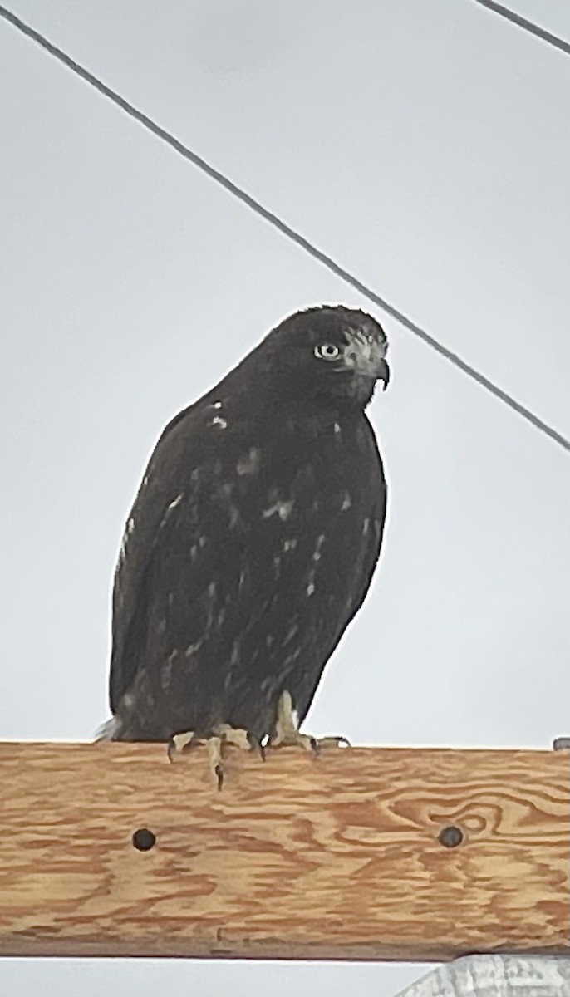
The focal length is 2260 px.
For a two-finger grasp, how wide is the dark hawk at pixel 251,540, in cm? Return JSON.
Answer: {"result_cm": 19.4}
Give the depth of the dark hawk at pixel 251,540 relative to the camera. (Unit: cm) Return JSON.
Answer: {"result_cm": 174.9}
